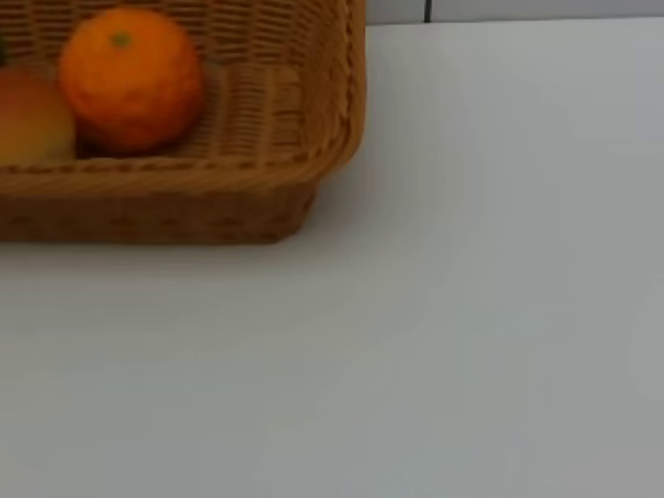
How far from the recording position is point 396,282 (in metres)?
0.530

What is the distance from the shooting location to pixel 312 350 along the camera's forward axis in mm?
499

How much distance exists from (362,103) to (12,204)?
0.165 meters

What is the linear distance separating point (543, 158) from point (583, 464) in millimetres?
191

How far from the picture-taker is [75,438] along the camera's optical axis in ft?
1.521

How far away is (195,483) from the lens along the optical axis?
44.6cm

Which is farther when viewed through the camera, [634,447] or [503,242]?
[503,242]

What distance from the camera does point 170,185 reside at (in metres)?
0.487

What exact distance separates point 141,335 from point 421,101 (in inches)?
8.55

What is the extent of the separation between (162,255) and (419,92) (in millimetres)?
181

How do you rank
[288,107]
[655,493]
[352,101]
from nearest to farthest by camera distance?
1. [655,493]
2. [352,101]
3. [288,107]

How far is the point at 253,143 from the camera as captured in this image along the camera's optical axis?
58.8 centimetres

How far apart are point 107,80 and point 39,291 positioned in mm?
107

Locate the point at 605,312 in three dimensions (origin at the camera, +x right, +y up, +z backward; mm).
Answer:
(119, -28, -515)

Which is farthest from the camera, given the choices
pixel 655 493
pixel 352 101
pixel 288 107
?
pixel 288 107

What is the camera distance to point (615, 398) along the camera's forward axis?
0.479 m

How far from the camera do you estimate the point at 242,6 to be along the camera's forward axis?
0.635m

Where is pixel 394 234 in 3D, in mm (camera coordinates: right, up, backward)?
(30, 7, -554)

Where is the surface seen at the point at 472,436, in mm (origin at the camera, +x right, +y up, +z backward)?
(56, -75, -465)

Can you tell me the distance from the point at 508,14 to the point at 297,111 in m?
0.155

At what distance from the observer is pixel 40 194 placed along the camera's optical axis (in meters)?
0.490

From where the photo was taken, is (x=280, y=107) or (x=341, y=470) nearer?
(x=341, y=470)
